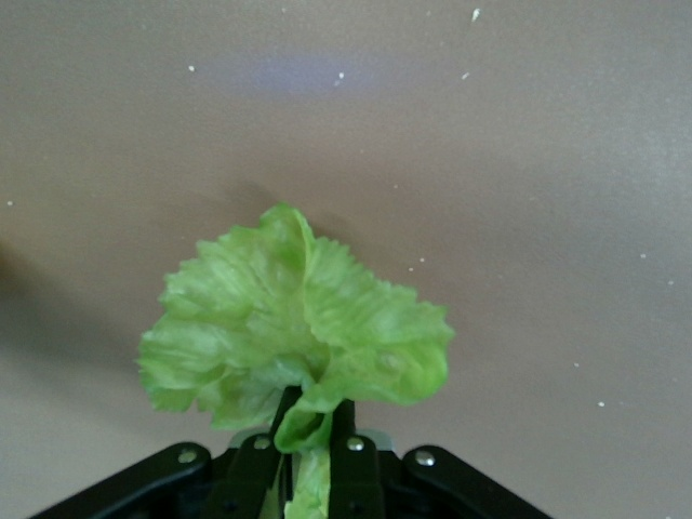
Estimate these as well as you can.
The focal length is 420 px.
Quick sanity check: the lettuce @ x=292, y=330 more than 30 centimeters out from the camera? Answer in JSON.

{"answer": false}

Hey, which is nearer the camera, the spot at x=68, y=478 or the spot at x=201, y=109? Answer in JSON.

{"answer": "spot at x=201, y=109"}

Estimate the distance between the camera and the spot at x=387, y=146. Give it in cm. Answer in JSON.

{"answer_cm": 12.9}

Can you see whether the spot at x=309, y=135 or the spot at x=573, y=359 is farther from the camera? Answer in JSON.

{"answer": "spot at x=573, y=359"}

The spot at x=182, y=288 — depth? Give it in cm. Answer in JSON.

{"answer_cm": 13.8}

